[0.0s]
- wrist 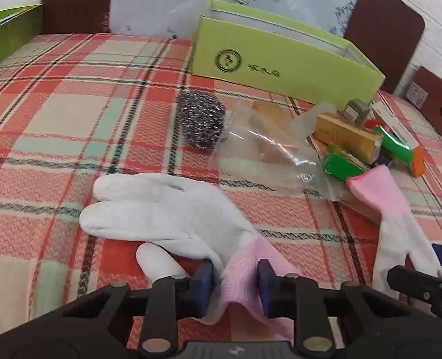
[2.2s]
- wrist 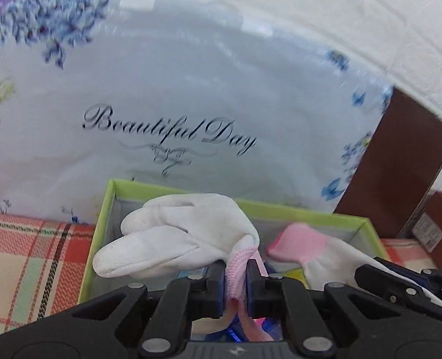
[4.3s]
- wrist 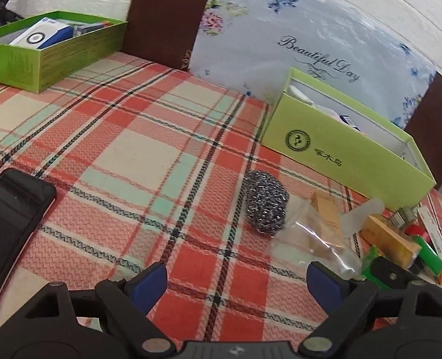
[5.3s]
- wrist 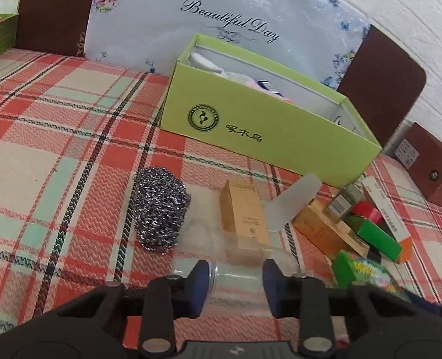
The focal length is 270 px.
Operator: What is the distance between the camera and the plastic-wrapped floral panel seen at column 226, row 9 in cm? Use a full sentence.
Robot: The camera is separated from the plastic-wrapped floral panel seen at column 226, row 9 by 38.8 centimeters.
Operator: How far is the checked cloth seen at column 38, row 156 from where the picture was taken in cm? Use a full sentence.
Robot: The estimated depth of the checked cloth seen at column 38, row 156 from the camera is 22.2 centimeters.
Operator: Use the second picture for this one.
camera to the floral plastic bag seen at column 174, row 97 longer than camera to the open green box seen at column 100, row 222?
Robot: yes
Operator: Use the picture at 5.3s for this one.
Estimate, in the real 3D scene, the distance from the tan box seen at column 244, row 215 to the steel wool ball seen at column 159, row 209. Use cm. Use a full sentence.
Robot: Measured in 3D, the distance from the tan box seen at column 244, row 215 to the steel wool ball seen at column 159, row 209 is 7.5 centimeters.
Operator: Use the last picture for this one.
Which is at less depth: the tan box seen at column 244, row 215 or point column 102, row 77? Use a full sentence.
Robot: Looking at the tan box seen at column 244, row 215 and point column 102, row 77, the camera sits closer to the tan box seen at column 244, row 215.
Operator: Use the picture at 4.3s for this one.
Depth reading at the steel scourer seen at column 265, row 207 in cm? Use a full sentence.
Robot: From the lens, the steel scourer seen at column 265, row 207 is about 25.4 centimeters away.
